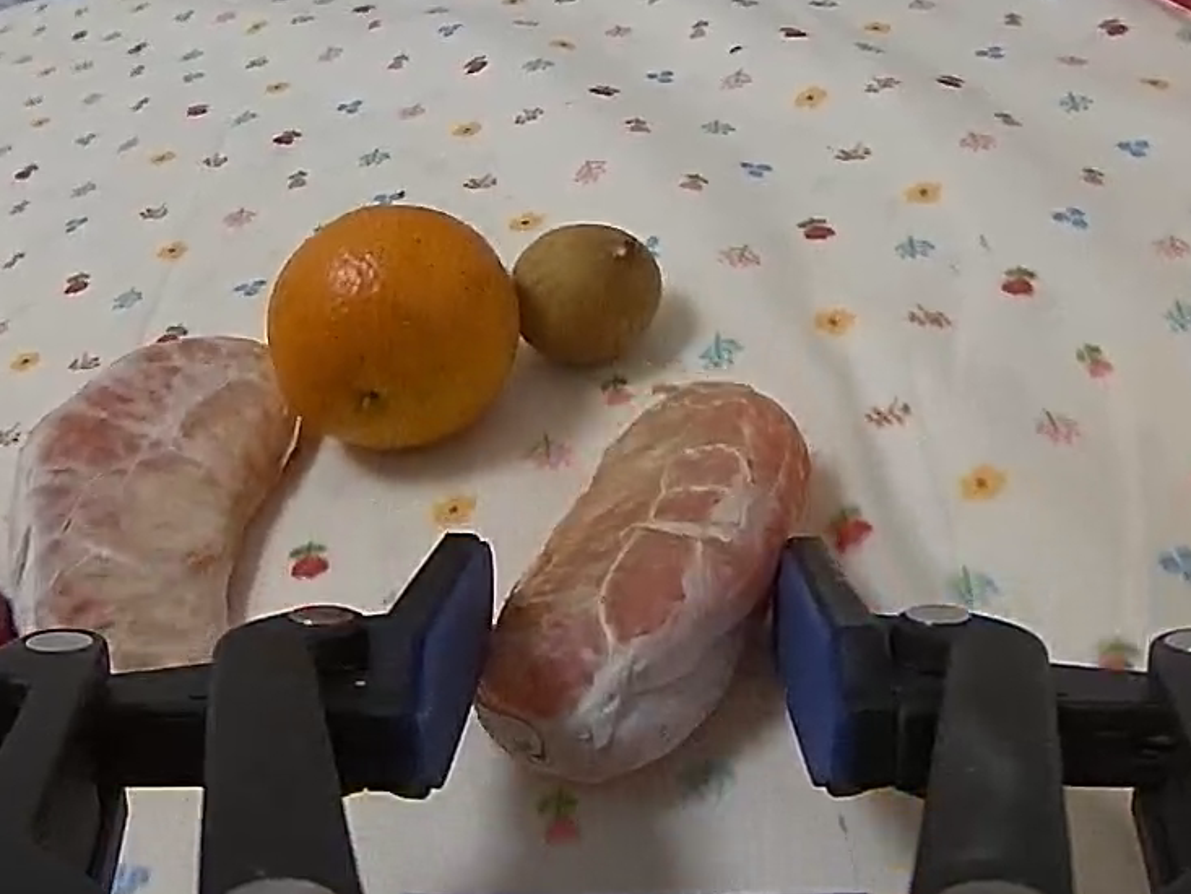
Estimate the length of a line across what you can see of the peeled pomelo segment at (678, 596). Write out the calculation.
Real size ≈ 2.7 cm
Edge pixels: (549, 536), (753, 631)
Size in pixels = sqrt((753 - 549)^2 + (631 - 536)^2) = 225 px
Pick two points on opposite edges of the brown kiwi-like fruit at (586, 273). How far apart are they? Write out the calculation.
Real size ≈ 2.6 cm
Edge pixels: (577, 222), (603, 366)
Size in pixels = sqrt((603 - 577)^2 + (366 - 222)^2) = 146 px
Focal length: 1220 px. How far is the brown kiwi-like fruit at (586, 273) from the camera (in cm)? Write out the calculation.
Depth = focal length * real size / size in pixels = 1220 * 2.6 / 146 = 21.7 cm
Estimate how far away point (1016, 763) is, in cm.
7.3
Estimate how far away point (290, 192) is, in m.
0.298
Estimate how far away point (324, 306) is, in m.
0.197
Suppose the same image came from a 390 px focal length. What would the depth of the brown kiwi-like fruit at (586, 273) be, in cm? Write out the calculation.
Depth = focal length * real size / size in pixels = 390 * 2.6 / 146 = 6.9 cm
